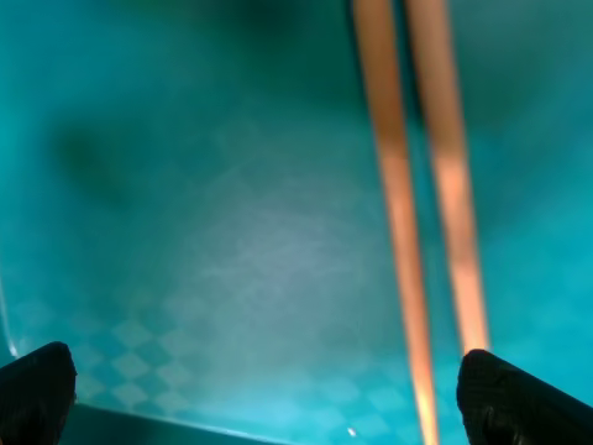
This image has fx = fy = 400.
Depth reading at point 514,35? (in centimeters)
~9.1 centimeters
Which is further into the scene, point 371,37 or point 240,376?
point 240,376
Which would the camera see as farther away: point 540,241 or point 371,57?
point 540,241
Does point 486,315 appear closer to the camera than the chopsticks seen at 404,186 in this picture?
no
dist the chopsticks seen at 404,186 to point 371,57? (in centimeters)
~3.4 centimeters
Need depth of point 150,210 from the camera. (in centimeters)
~11.5 centimeters
